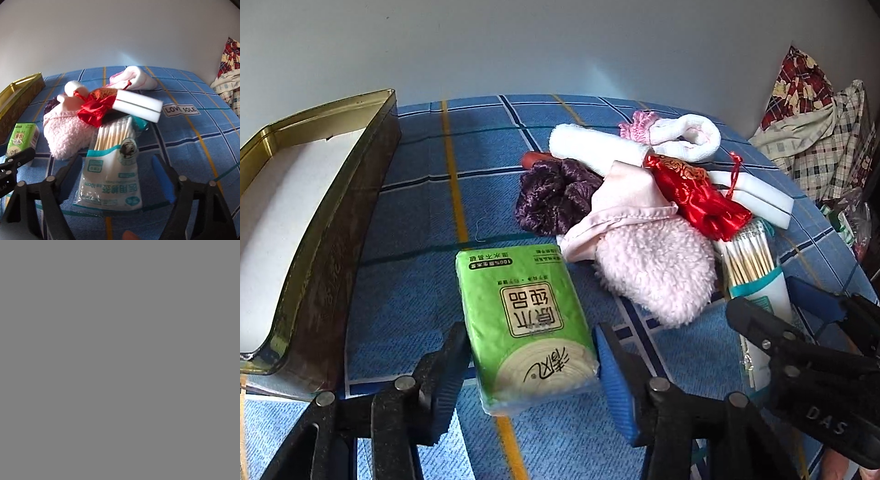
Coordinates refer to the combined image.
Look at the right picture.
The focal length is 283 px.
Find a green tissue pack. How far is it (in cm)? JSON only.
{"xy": [525, 323], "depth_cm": 10.3}
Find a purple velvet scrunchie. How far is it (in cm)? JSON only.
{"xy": [555, 197], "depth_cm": 16.3}
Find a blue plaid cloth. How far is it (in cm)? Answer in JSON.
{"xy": [417, 224], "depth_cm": 17.6}
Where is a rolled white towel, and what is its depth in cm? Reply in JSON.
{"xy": [596, 146], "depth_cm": 18.0}
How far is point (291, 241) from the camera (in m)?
0.15
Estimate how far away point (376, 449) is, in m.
0.05
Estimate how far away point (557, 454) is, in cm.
9.5
